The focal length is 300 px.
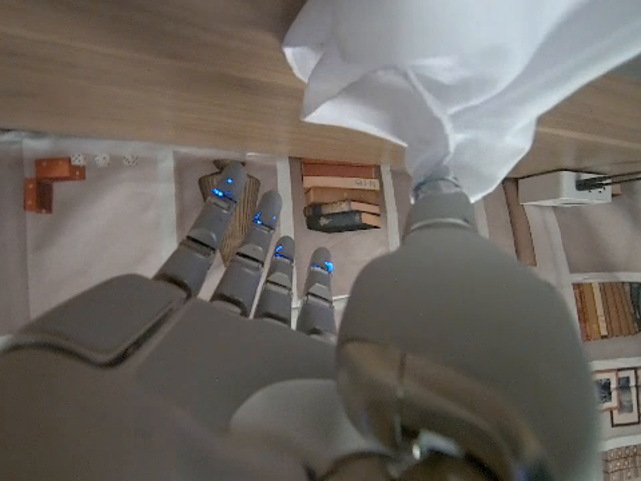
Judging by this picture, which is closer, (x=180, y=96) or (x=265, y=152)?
(x=180, y=96)

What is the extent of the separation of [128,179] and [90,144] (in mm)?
50

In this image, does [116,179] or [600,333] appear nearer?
[116,179]

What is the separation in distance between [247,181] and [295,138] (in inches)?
3.11

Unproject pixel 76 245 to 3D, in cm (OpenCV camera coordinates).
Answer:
(-26.6, 0.5, 28.6)

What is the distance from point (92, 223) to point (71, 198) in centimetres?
3.2

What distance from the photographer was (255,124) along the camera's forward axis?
29.5 centimetres

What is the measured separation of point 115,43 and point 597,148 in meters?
0.555

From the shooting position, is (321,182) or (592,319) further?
(592,319)

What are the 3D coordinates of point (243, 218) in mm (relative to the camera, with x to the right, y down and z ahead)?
(-98, -25, 360)

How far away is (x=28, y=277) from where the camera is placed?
268 mm

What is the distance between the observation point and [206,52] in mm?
181

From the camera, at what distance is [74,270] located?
0.935 feet

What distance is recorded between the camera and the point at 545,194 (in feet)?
1.962

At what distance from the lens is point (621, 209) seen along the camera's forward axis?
750mm

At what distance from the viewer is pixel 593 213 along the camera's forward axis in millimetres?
716

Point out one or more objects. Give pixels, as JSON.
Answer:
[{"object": "napkin", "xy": [484, 67]}]

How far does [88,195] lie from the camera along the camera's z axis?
0.292m
